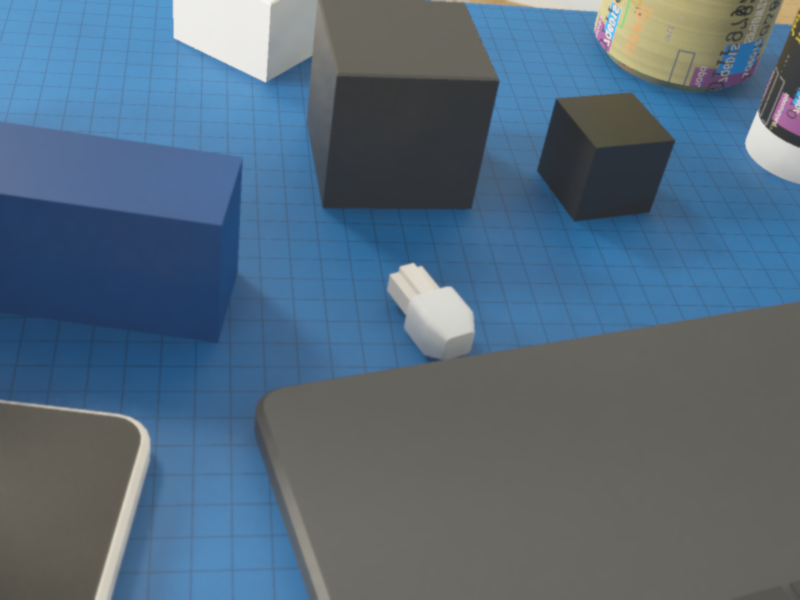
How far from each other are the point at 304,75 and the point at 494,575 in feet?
0.819

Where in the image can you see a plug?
(432,314)

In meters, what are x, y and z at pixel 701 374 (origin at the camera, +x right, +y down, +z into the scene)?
(0.089, 0.022, 0.320)

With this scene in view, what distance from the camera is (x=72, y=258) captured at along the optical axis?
0.302 m

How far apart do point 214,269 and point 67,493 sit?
0.241 ft

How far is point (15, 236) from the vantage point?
29.8cm

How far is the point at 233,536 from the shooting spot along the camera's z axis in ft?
0.885

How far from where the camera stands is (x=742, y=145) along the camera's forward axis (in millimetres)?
446

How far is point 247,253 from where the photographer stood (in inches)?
13.86

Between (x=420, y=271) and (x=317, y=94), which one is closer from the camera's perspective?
(x=420, y=271)

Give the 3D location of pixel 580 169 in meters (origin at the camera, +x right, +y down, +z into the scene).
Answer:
(0.064, -0.046, 0.380)

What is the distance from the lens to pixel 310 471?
0.896ft

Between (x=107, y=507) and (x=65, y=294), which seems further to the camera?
(x=65, y=294)

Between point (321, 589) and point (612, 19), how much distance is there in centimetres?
31.3

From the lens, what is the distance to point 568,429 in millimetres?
296

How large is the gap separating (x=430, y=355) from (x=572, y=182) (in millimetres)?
101

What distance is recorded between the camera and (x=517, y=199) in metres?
0.395

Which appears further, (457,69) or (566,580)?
(457,69)
